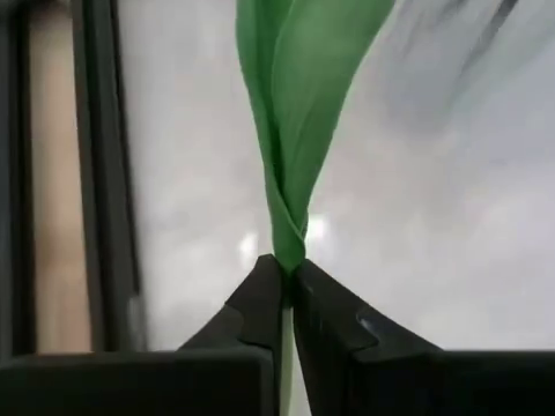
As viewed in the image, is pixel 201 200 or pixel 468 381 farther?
pixel 201 200

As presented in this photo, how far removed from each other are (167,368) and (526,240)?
0.22 m

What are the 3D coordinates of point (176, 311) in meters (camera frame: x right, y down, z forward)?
(-0.051, 0.052, 0.184)

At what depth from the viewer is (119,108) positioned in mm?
203

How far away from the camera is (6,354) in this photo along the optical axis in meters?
0.16

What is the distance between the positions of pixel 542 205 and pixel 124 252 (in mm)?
217

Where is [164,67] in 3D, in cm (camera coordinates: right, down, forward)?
(-6.5, -8.1, 21.2)

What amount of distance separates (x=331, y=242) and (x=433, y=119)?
9.1 cm

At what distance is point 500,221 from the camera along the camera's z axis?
20.3 cm

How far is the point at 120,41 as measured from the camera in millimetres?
213

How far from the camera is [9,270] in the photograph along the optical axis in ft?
0.54

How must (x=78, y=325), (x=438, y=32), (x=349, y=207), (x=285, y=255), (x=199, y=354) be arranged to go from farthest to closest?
(x=438, y=32) → (x=349, y=207) → (x=78, y=325) → (x=285, y=255) → (x=199, y=354)

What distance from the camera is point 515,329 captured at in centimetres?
19.1

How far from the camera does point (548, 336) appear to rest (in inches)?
7.53

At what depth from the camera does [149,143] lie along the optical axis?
20.2cm

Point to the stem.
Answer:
(286, 240)

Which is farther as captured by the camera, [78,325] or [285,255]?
[78,325]

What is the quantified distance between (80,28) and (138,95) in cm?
4.4
